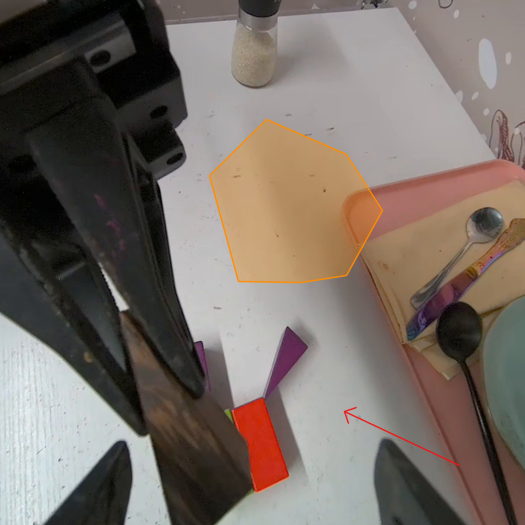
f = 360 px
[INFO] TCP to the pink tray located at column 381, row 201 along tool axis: 14.2 inches
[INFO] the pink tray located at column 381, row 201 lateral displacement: 6.0 inches right
